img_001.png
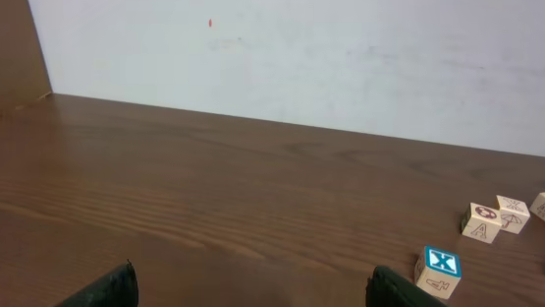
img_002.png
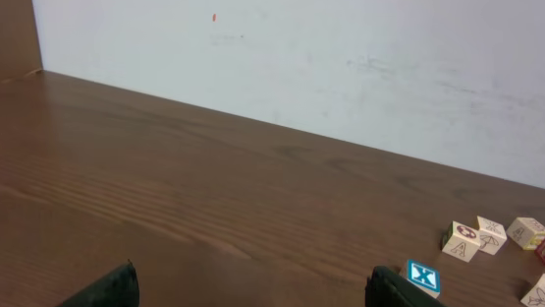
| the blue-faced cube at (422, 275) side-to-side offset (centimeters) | 16.0 right |
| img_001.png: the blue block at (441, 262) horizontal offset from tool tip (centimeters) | 17.2 right |
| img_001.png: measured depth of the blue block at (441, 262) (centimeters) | 28.9 |
